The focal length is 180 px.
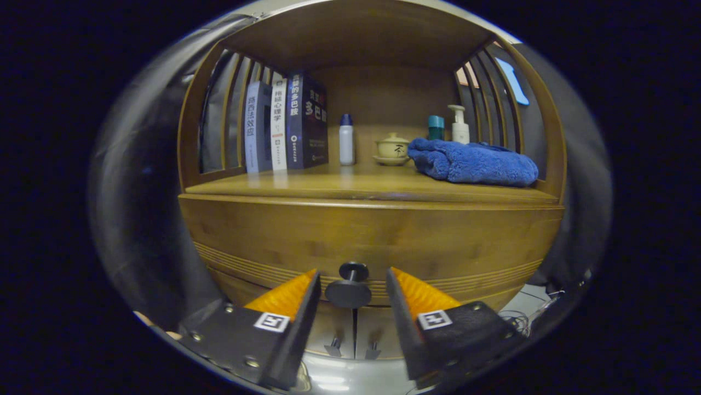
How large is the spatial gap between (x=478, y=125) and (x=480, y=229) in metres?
0.345

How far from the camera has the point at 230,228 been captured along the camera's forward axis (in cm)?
17.0

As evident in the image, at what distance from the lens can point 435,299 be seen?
8.7 cm

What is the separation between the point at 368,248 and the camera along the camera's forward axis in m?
0.152

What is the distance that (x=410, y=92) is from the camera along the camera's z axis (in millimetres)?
404

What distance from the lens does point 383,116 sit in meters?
0.442

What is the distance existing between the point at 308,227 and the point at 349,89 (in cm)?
49.5

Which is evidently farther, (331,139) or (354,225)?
(331,139)

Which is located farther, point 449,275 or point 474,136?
point 474,136

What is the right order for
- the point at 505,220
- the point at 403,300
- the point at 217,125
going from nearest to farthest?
the point at 403,300
the point at 505,220
the point at 217,125

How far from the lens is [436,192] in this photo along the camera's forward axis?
14.3 centimetres

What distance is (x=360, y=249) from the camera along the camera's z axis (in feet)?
0.503

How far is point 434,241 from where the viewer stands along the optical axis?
0.145 m

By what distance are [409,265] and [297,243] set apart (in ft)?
0.354

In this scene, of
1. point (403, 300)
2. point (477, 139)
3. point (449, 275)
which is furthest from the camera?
point (477, 139)

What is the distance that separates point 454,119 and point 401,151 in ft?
0.607

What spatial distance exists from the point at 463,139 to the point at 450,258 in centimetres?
35.1

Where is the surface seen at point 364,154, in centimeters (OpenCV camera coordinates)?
(2.6, -16.1, 48.6)

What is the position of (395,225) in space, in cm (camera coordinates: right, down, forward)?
(3.3, 1.9, 14.4)

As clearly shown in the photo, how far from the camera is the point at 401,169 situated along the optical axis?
316 millimetres

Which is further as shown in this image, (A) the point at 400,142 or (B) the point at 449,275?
(A) the point at 400,142

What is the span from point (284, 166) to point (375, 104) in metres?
0.321

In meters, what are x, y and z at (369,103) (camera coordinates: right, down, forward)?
(0.040, -0.329, 0.435)
